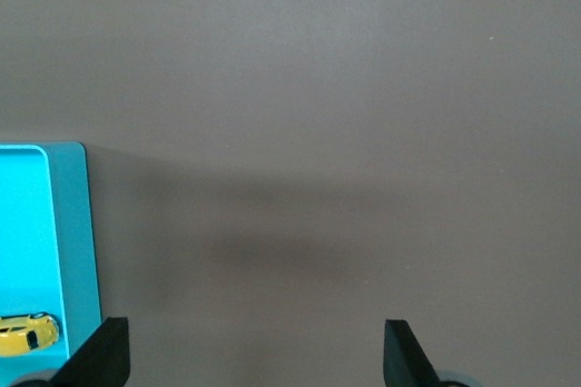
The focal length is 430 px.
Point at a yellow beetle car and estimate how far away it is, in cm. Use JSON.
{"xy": [16, 335], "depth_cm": 55.1}
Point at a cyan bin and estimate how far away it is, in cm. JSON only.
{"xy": [76, 225], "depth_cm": 51.1}
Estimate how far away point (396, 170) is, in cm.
54.6
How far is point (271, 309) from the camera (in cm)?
58.4
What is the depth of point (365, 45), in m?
0.518
